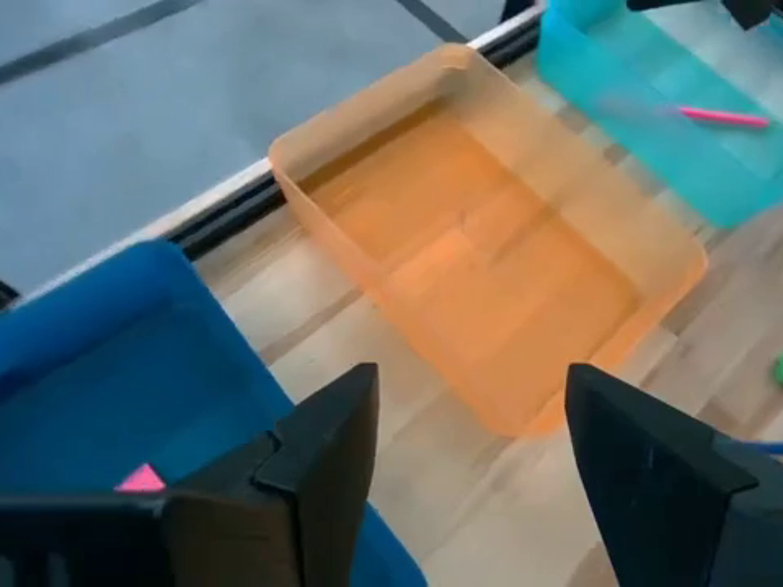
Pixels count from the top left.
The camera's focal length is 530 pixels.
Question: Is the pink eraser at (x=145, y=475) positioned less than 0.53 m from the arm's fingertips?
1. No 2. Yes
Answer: 2

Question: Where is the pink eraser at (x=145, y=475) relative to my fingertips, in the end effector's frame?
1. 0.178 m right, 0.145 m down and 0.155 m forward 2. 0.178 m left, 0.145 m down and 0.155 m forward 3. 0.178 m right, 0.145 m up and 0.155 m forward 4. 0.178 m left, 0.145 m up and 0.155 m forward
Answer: 2

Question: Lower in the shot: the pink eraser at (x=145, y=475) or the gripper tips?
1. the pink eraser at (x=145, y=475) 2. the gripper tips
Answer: 1

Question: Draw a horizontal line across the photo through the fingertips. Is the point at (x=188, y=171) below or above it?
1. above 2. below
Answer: 1

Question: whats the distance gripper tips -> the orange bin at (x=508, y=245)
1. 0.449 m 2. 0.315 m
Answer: 2

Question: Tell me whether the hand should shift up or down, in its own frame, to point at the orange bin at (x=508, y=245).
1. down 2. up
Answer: 1

